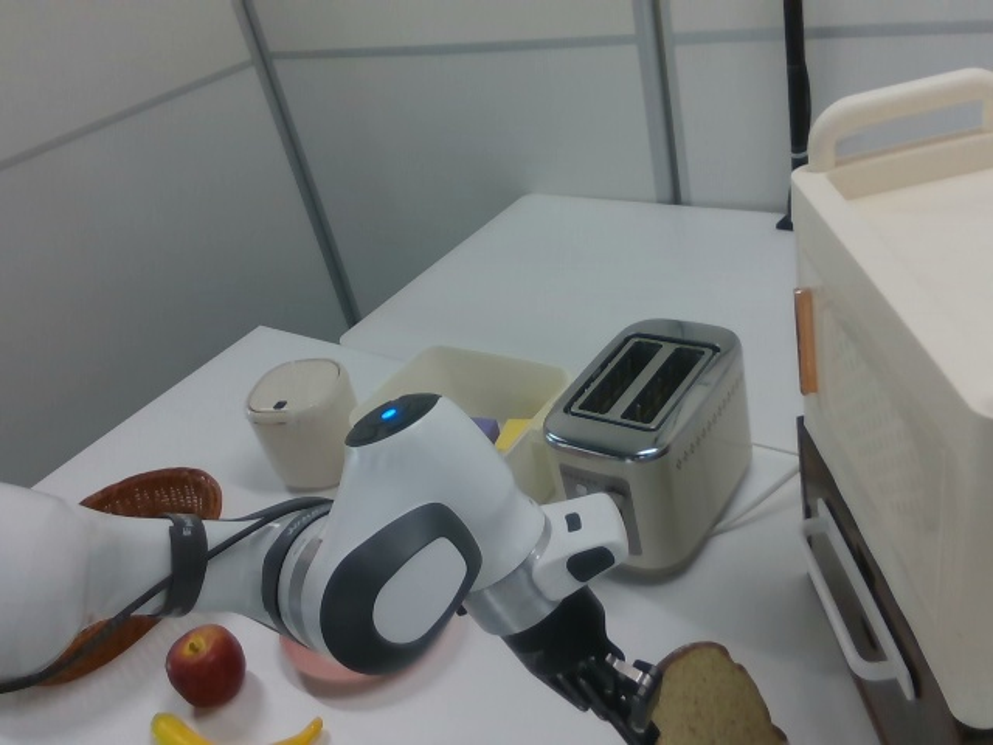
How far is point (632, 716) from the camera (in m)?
0.717
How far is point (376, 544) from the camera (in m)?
0.579
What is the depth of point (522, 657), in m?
0.689
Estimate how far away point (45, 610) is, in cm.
45.8
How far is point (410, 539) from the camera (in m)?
0.582
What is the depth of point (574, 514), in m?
0.681
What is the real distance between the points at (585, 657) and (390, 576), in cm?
19.3
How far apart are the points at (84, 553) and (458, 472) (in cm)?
22.7
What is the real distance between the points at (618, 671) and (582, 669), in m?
0.031
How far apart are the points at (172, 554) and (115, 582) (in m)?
0.046
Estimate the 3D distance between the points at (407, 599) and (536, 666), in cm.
16.2
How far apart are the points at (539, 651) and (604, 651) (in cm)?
5.1
